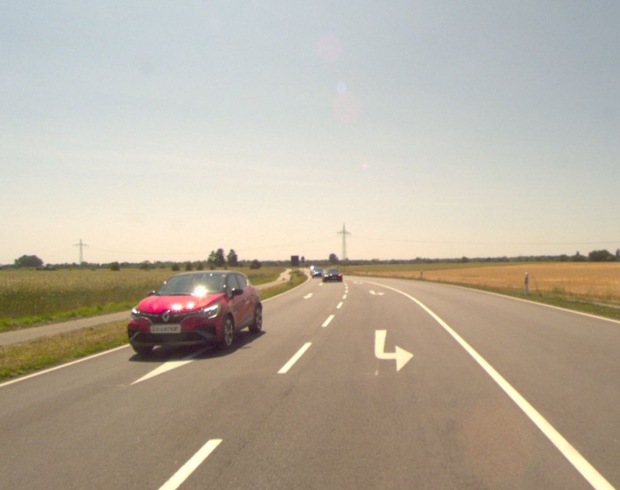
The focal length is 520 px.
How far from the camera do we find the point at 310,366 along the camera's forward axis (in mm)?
8969

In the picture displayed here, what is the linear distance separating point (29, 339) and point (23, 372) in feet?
22.7

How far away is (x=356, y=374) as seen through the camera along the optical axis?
316 inches

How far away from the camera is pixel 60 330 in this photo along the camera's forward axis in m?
18.1

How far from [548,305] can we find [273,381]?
41.5ft

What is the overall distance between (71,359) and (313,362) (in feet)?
16.0

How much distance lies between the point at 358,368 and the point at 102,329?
10.5 meters

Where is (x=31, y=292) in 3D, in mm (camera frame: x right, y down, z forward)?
(-10053, 1856, 21646)

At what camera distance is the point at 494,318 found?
1426 centimetres

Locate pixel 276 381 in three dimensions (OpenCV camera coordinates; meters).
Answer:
(-0.41, 2.04, 7.90)

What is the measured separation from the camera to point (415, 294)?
26293mm

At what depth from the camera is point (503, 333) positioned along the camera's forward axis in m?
11.2

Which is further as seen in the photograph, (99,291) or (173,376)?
(99,291)

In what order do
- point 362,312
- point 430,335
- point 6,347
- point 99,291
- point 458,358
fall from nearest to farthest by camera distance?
point 458,358
point 430,335
point 6,347
point 362,312
point 99,291

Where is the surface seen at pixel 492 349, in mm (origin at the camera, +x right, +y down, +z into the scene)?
(3449, 1955, 9228)

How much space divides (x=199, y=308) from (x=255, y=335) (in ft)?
9.86

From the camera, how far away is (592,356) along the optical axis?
8.08m

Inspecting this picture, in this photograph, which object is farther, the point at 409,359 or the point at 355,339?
the point at 355,339

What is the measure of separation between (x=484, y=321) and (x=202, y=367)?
782 centimetres

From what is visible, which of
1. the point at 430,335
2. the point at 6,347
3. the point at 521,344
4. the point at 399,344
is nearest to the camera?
the point at 521,344

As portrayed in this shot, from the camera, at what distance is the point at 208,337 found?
397 inches

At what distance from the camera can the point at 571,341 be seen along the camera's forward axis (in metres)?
9.63

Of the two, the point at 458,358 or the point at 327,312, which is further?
the point at 327,312
